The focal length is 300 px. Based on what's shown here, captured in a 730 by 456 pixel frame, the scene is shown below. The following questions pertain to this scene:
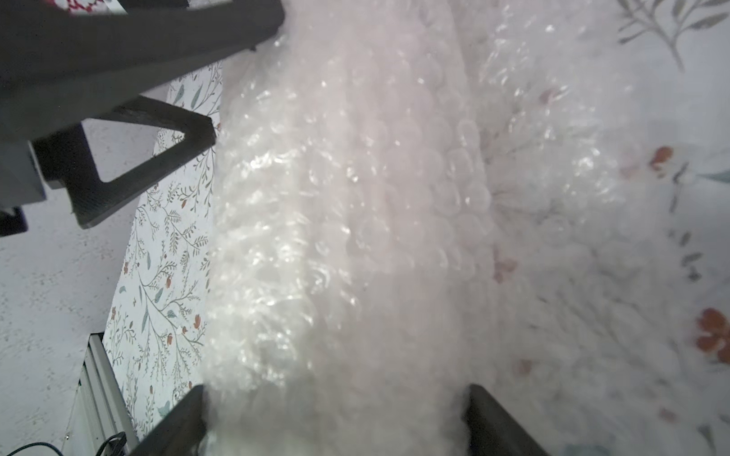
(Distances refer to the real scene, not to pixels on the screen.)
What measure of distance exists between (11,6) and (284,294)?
0.073 metres

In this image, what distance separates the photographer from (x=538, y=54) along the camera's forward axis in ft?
0.435

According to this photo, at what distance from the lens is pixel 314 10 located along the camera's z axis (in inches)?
3.37

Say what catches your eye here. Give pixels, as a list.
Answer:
- clear bubble-wrap roll [344,202]

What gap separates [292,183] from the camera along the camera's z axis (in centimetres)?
7.8

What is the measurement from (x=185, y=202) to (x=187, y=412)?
0.971 ft

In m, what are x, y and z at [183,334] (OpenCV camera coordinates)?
(-0.173, 0.094, 0.270)

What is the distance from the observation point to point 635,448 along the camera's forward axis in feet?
0.316

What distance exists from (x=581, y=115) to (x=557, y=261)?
0.051m

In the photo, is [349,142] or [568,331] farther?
[568,331]

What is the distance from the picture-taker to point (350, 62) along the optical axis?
0.280 ft

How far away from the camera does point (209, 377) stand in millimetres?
77

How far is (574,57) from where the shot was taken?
12.5 centimetres

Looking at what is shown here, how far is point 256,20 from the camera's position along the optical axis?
0.075 metres

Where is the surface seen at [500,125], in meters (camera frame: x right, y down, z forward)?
(0.057, -0.041, 0.136)

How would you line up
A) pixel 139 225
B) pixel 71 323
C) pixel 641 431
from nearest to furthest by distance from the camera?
1. pixel 641 431
2. pixel 139 225
3. pixel 71 323

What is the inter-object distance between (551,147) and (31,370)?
26.80 inches
